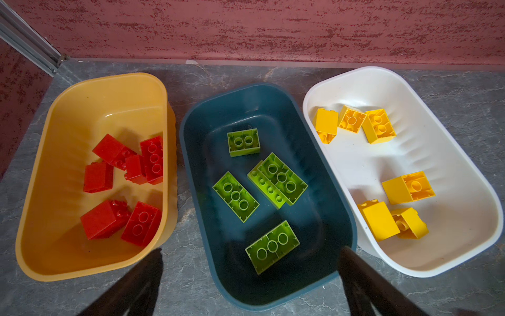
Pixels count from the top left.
> Dragging the mustard yellow tub near (120, 105) to the right in the image: away from the centre or toward the centre?
toward the centre
> To push the white tub near (448, 248) off the farther of the photo's left and right edges, which side of it do I poke, right or left?
right
> Which way does the mustard yellow tub near (120, 105) travel if it's shoved inward, toward the photo's middle, right or left?
right
